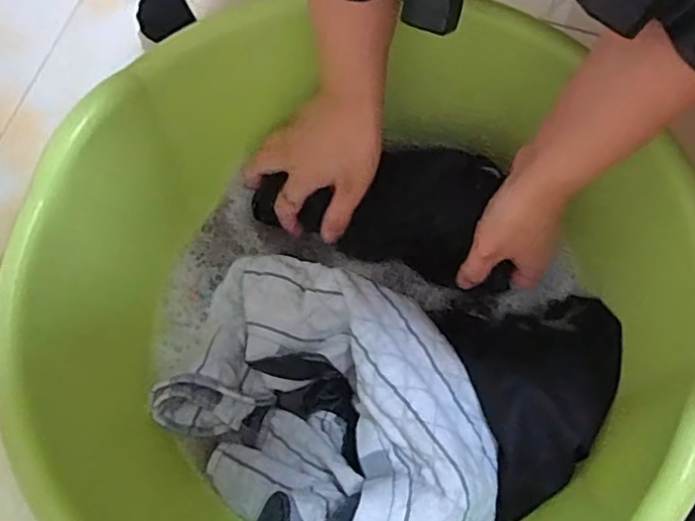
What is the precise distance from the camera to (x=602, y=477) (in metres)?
0.362

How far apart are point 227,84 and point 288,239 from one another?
135mm

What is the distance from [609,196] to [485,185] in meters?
0.226

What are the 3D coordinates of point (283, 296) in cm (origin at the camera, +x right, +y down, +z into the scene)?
(-5.1, 3.0, 47.5)

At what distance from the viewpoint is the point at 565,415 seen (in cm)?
39.5

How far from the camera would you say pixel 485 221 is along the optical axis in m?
0.401

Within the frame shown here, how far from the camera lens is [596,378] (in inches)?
16.34

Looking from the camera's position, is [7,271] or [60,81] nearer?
[7,271]

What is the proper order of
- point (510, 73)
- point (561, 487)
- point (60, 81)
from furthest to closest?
point (60, 81), point (510, 73), point (561, 487)

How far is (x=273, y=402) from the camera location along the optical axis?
478 millimetres

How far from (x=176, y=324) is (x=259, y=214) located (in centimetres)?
12.0

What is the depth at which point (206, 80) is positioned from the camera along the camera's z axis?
1.514ft

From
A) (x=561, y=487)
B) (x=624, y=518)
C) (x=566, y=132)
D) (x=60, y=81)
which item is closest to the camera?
(x=624, y=518)

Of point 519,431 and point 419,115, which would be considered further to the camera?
point 419,115

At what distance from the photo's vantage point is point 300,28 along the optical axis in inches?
18.74

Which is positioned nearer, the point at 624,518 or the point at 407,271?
the point at 624,518

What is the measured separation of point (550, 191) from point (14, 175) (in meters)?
0.530

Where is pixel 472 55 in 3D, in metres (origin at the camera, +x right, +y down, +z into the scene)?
(0.102, -0.165, 0.480)

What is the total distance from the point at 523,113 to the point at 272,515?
14.64 inches

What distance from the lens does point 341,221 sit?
0.493 metres

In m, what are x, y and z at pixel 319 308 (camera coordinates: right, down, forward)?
(-0.021, 0.039, 0.464)

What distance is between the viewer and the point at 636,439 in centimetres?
34.8

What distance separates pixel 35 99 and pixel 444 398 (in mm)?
538
